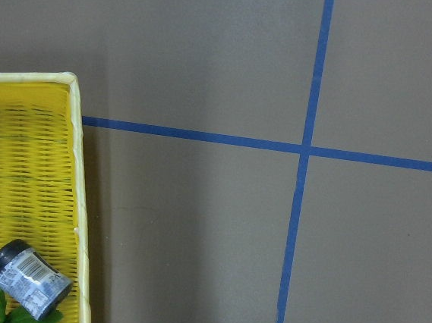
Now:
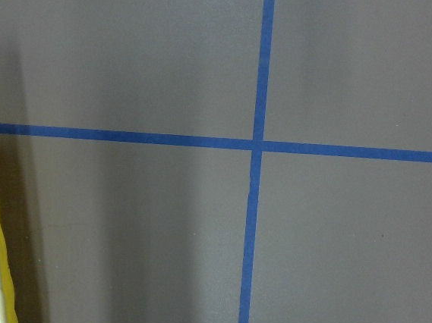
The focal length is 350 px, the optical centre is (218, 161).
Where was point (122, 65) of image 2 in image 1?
[194, 73]
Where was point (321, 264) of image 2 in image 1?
[353, 257]
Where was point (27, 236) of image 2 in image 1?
[99, 216]
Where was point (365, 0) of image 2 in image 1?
[406, 32]
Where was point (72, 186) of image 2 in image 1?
[142, 174]
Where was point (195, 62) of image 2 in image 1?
[257, 75]
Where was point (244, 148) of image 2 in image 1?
[294, 152]
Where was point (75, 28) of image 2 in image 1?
[155, 38]
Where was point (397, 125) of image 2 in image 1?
[426, 140]
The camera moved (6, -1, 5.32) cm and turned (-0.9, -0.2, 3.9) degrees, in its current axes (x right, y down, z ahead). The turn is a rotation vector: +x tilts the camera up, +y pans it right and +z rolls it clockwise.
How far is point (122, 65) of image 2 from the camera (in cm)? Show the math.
In image 1: (194, 73)
Lens distortion: small
Corrected for the turn = (194, 73) rotated by (0.9, 0.2, -3.9) degrees = (189, 69)
Shift in x = 189 - 122 = 67 px
Pixels from centre = 189 - 218 = -29 px
Depth = (focal length · move right - pixels from centre · move ahead) / shift = (350 · 6 - (-29) · 5.32) / 67 = (2100 - (-154.28)) / 67 = 2254.28 / 67 = 33.6 cm
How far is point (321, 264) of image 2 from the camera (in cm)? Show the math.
In image 1: (353, 257)
Lens distortion: small
Corrected for the turn = (353, 257) rotated by (0.9, 0.2, -3.9) degrees = (360, 242)
Shift in x = 360 - 321 = 39 px
Pixels from centre = 360 - 218 = 142 px
Depth = (focal length · move right - pixels from centre · move ahead) / shift = (350 · 6 - 142 · 5.32) / 39 = (2100 - 755.44) / 39 = 1344.56 / 39 = 34.5 cm
